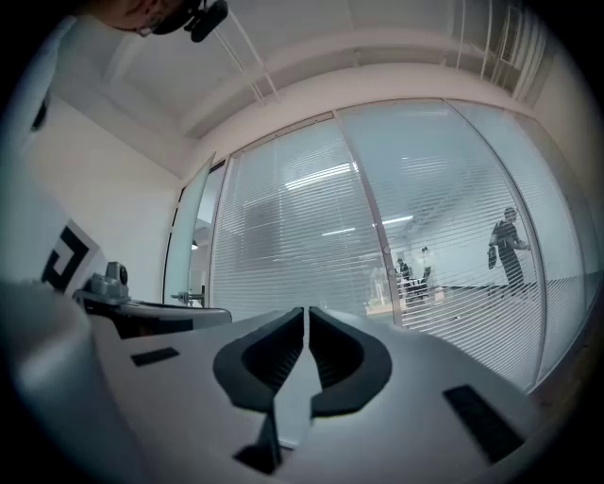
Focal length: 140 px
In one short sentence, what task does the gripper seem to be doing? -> No clear task is visible, as the gripper doesn't appear to be handling any object.
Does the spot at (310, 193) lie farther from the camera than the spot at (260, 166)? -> No
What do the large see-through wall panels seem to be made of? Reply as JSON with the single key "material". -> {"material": "glass"}
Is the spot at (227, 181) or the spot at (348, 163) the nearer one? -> The spot at (348, 163)
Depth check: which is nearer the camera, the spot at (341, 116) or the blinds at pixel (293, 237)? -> The blinds at pixel (293, 237)
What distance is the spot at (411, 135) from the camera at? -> 707 mm
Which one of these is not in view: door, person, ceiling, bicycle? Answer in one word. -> Bicycle
